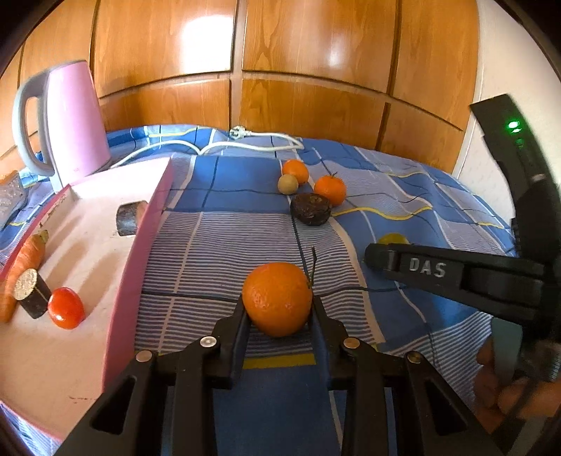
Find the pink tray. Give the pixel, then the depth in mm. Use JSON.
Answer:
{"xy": [140, 267], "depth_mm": 126}

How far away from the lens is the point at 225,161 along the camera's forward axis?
293 mm

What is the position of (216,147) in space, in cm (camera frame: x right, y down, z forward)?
(-10.1, -15.9, 31.8)

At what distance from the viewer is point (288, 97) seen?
40.7 cm

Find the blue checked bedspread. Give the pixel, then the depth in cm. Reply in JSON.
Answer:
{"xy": [245, 196], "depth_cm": 24.1}

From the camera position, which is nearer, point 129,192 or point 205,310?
point 205,310

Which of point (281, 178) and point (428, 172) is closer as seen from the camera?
point (281, 178)

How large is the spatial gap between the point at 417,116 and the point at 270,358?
68.0 cm

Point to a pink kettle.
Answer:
[75, 119]

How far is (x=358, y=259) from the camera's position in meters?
0.17

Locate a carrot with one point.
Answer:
(25, 260)

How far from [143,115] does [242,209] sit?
419 millimetres

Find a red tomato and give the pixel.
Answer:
[66,308]

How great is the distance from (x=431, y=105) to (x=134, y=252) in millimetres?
743

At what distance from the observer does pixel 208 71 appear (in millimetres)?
338

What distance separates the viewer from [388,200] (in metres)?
0.28

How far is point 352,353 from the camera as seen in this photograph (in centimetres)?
7.0

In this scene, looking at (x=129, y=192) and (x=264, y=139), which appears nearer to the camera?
(x=129, y=192)

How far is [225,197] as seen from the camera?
0.24m

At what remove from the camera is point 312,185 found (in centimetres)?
28.5

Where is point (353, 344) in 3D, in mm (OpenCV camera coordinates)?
(29, 40, 75)

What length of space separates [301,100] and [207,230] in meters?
0.41
